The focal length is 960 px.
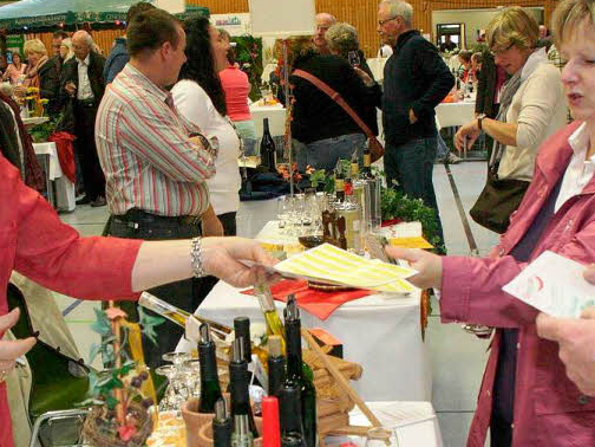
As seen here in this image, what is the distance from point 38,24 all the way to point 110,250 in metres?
10.7

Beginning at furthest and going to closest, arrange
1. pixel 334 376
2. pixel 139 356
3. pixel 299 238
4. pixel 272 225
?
pixel 272 225
pixel 299 238
pixel 334 376
pixel 139 356

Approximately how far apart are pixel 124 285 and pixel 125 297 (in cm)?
3

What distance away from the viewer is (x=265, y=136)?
460 inches

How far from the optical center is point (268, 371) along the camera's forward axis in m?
1.61

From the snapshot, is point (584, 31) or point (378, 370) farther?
point (378, 370)

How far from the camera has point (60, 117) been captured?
1108cm

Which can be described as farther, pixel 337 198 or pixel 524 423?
pixel 337 198

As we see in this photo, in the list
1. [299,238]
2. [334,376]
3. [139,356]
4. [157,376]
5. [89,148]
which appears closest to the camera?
[139,356]

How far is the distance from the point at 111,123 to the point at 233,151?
4.59ft

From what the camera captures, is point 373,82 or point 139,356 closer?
point 139,356

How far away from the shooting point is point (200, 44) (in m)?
5.52

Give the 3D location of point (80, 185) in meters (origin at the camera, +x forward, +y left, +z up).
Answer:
(11.67, 2.60, 0.45)

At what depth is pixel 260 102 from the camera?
41.4ft

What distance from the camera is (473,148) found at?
14168 mm

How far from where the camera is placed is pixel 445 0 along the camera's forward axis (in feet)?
64.3

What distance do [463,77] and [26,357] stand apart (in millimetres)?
10156

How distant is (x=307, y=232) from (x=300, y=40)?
5.58 meters

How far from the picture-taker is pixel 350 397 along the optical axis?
2028 mm

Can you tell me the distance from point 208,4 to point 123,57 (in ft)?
48.2

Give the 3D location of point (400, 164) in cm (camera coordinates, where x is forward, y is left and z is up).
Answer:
(691, -74, 41)

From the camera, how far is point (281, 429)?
148 cm

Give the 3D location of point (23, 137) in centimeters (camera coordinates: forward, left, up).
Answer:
(486, 136, 42)
